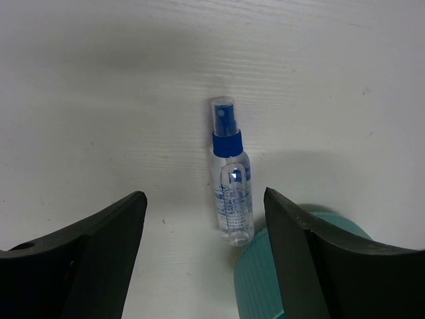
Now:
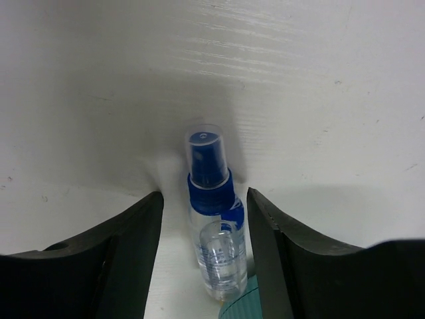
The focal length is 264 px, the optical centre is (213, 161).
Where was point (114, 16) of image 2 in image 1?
[158, 37]
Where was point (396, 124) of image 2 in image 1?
[347, 98]
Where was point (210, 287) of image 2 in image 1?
[226, 235]
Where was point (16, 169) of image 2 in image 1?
[97, 135]
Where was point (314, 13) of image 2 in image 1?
[269, 27]
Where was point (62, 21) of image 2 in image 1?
[132, 42]
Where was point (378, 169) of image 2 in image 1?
[344, 135]
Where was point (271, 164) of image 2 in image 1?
[260, 131]
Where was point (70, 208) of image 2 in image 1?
[125, 166]
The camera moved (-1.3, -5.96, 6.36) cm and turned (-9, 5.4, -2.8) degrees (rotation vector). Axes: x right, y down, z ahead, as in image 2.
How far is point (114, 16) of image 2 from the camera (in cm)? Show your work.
Match in image 1: (158, 37)
Lens distortion: small
Without the rotation = (158, 37) rotated by (9, -5.4, 2.8) degrees = (133, -26)
Parallax in y = -26 - 16 = -42 px
Pixels from centre = -26 - 161 = -187 px
Depth = (focal length * move down - pixels from centre * move ahead) / parallax = (264 * (-5.96) - (-187) * 6.36) / (-42) = (-1573.44 - (-1189.32)) / (-42) = -384.12 / (-42) = 9.1 cm
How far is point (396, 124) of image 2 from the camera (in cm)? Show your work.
Match in image 1: (347, 98)
Lens distortion: small
Without the rotation = (347, 98) rotated by (9, -5.4, 2.8) degrees = (326, 62)
Parallax in x = 326 - 396 = -70 px
Pixels from centre = 326 - 213 = 113 px
Depth = (focal length * move right - pixels from centre * move ahead) / parallax = (264 * (-1.3) - 113 * 6.36) / (-70) = (-343.2 - 718.68) / (-70) = -1061.88 / (-70) = 15.2 cm
